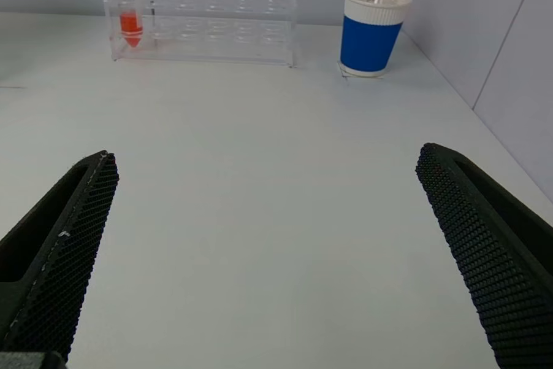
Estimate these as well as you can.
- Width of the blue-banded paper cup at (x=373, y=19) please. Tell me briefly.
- The blue-banded paper cup at (x=373, y=19) measures 6.4 centimeters across.
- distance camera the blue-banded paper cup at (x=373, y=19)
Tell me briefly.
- The distance from the camera to the blue-banded paper cup at (x=373, y=19) is 45.2 centimeters.
